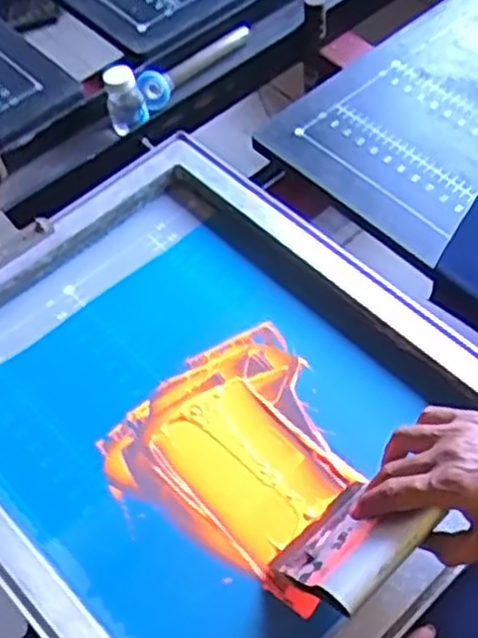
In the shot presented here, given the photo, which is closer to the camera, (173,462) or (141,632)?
(141,632)

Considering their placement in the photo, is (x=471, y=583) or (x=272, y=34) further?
(x=272, y=34)

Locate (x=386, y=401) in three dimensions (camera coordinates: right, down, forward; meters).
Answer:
(0.126, 0.071, 0.647)

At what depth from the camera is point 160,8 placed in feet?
3.304

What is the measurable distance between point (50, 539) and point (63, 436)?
0.094m

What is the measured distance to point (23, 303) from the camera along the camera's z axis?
75.0 cm

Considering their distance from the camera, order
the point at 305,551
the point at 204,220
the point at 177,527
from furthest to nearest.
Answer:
the point at 204,220
the point at 177,527
the point at 305,551

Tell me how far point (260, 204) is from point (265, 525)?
328mm

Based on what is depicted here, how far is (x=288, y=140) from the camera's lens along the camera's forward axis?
86.3cm

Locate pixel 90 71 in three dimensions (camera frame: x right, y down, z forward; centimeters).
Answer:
(-17.5, -29.1, 95.0)

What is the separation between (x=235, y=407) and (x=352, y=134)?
0.355 metres

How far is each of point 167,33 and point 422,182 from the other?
0.365 meters

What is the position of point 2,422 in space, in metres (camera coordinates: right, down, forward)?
(-0.208, 0.092, 0.682)

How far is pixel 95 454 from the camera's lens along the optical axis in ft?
2.165

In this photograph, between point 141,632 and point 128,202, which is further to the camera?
point 128,202

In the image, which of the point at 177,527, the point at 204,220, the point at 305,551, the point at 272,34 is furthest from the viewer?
the point at 272,34

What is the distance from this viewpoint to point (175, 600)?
579 millimetres

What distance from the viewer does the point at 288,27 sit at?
92.1 cm

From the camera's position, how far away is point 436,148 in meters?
0.826

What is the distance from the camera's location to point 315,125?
87.3 centimetres

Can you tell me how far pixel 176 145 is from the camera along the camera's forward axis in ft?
2.734

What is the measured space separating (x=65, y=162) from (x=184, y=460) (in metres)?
0.374

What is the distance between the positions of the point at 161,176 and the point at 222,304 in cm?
16.6
